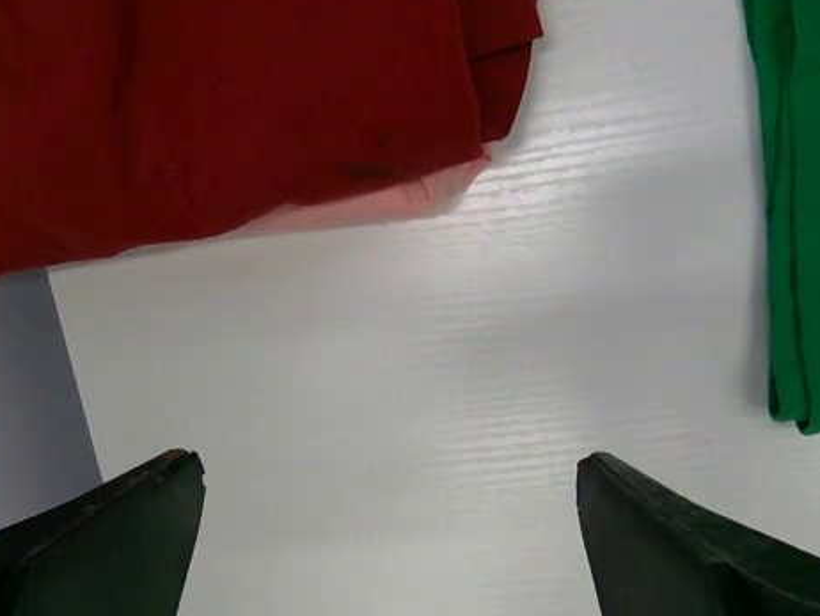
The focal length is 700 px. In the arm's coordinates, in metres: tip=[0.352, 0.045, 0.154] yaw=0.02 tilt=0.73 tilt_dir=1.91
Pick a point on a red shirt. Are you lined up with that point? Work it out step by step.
Red shirt: at (194, 91)
Where the gripper would land if it went straight down: (490, 356)
Error right in the picture ~ -0.088 m
Error up in the picture ~ 0.095 m
Picture right, in the arm's axes = (cos(yaw), sin(yaw)) = (cos(0.02), sin(0.02)) = (1.000, 0.020)
Picture up, in the arm's axes = (-sin(yaw), cos(yaw)) = (-0.020, 1.000)
Move = error right * picture right + error up * picture up = -0.088 * (1.000, 0.020) + 0.095 * (-0.020, 1.000) = (-0.090, 0.093) m
Goal = tip + move = (0.352, 0.045) + (-0.090, 0.093) = (0.262, 0.138) m
Length of the move = sqrt((-0.090)**2 + 0.093**2) = 0.129 m
Lined up (within 0.02 m)? 0.129 >= 0.02, so no
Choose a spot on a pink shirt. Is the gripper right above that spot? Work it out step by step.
Pink shirt: at (373, 206)
Where the gripper would land if it went straight down: (490, 356)
Error right in the picture ~ -0.039 m
Error up in the picture ~ 0.059 m
Picture right, in the arm's axes = (cos(yaw), sin(yaw)) = (cos(0.02), sin(0.02)) = (1.000, 0.020)
Picture up, in the arm's axes = (-sin(yaw), cos(yaw)) = (-0.020, 1.000)
Move = error right * picture right + error up * picture up = -0.039 * (1.000, 0.020) + 0.059 * (-0.020, 1.000) = (-0.040, 0.058) m
Goal = tip + move = (0.352, 0.045) + (-0.040, 0.058) = (0.312, 0.103) m
Length of the move = sqrt((-0.040)**2 + 0.058**2) = 0.070 m
Lined up (within 0.02 m)? 0.070 >= 0.02, so no
